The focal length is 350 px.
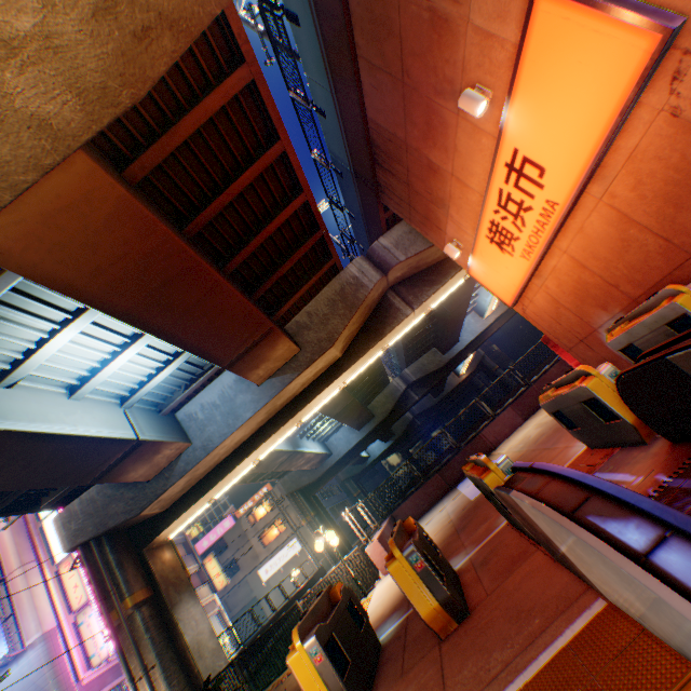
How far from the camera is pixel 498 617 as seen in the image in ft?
12.5

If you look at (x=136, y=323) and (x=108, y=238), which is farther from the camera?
(x=136, y=323)

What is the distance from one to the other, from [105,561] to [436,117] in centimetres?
1751

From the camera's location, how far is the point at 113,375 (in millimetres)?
10383

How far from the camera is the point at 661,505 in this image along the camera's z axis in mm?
1769

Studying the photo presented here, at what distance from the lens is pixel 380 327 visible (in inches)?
569

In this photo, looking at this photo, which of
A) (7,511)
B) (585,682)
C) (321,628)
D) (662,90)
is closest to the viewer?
(585,682)

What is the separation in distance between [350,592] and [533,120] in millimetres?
8410

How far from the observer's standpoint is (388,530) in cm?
1282

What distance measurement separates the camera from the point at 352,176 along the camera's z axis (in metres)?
12.6

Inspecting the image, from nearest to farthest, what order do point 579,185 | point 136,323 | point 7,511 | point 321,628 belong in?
point 321,628 → point 579,185 → point 136,323 → point 7,511

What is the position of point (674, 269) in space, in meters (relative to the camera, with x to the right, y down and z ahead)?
(5.01, -1.16, 5.27)

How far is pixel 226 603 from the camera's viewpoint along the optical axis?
42531mm

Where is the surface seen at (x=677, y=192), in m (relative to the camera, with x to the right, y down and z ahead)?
(4.34, -2.00, 4.51)

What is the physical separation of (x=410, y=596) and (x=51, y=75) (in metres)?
7.19

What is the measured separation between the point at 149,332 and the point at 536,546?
831 cm

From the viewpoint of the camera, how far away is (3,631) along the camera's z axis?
2042 cm

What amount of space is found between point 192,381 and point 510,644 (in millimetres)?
12201

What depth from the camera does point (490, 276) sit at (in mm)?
9273

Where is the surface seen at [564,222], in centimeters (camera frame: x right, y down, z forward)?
(397, -223, 627)

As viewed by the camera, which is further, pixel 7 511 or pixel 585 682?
pixel 7 511

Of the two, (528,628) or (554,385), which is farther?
(554,385)

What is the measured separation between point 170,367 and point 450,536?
31.4 ft
